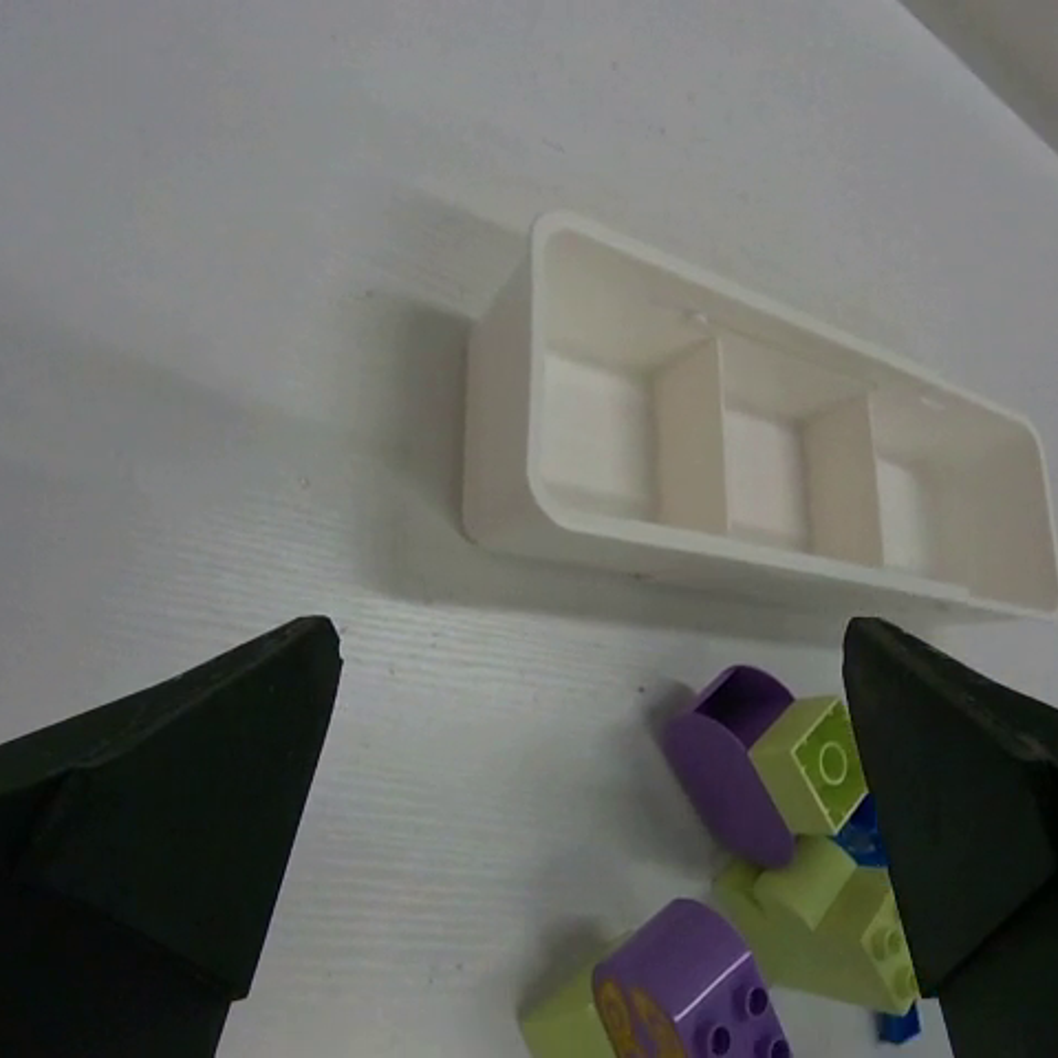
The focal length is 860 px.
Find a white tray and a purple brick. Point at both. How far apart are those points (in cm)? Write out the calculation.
White tray: pixel (671, 428), depth ≈ 32.8 cm
Purple brick: pixel (682, 992), depth ≈ 22.5 cm
Difference across the image ≈ 16.2 cm
Depth difference = 32.8 - 22.5 = 10.3 cm
Straight-line distance = sqrt(difference across the image^2 + depth difference^2) = sqrt(16.2^2 + 10.3^2) = 19.2 cm
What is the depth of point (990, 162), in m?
0.59
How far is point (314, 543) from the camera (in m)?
0.25
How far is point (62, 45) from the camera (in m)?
0.24
